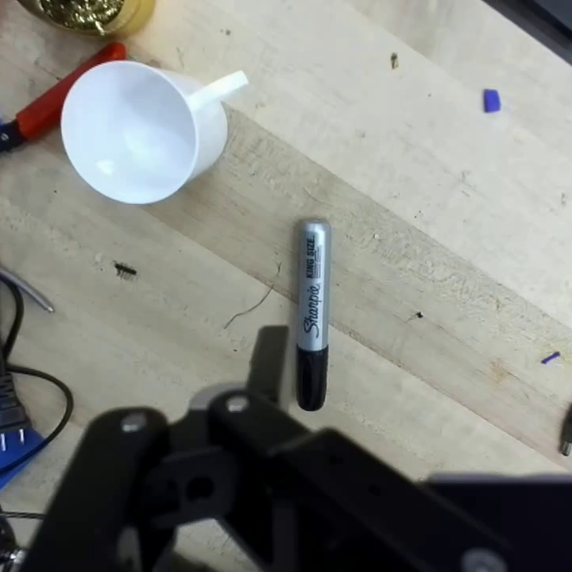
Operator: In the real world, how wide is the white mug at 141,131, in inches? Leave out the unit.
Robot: 3.8
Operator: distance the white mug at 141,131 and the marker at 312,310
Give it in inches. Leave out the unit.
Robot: 6.1
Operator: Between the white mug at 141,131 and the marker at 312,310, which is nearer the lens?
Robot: white mug
